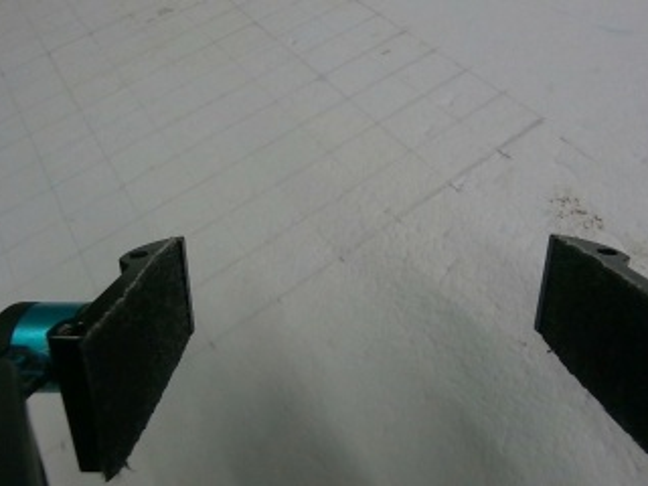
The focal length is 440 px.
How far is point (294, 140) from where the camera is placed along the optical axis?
173 mm

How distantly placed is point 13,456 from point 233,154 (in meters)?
0.14

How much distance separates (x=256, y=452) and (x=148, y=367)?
0.05m

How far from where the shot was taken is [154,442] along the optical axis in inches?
4.61

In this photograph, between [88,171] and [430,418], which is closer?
[430,418]

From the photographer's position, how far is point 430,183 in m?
0.15

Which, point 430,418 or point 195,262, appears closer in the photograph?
point 430,418

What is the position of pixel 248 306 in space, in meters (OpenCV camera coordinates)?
(-0.024, 0.020, 0.136)

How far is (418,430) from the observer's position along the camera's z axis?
11.2 cm

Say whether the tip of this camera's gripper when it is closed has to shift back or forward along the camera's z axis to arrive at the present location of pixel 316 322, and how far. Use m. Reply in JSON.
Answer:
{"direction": "forward", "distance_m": 0.018}

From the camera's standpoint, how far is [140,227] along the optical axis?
157 mm

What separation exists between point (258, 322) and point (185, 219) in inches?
1.99

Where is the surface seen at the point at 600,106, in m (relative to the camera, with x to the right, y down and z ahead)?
(0.104, -0.051, 0.166)

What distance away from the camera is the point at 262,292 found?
13.8 cm

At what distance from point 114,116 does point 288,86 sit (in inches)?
3.09

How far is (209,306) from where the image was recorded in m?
0.14

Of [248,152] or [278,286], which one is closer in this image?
[278,286]

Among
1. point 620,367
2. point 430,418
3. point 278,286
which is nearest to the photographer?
point 620,367

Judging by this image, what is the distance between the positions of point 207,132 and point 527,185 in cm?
12.4

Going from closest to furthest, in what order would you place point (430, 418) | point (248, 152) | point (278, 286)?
point (430, 418), point (278, 286), point (248, 152)

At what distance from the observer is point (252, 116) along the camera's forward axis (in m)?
0.18

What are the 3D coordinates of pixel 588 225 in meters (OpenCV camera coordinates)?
(0.083, -0.005, 0.139)

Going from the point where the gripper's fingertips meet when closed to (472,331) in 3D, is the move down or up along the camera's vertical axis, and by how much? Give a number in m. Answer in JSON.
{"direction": "down", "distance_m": 0.019}

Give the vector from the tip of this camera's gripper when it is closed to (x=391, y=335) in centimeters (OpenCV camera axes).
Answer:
(1.2, 2.0, 1.4)

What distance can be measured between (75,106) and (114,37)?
0.05 meters

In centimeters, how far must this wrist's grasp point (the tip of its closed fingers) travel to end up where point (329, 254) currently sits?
3.1

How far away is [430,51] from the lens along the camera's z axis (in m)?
0.19
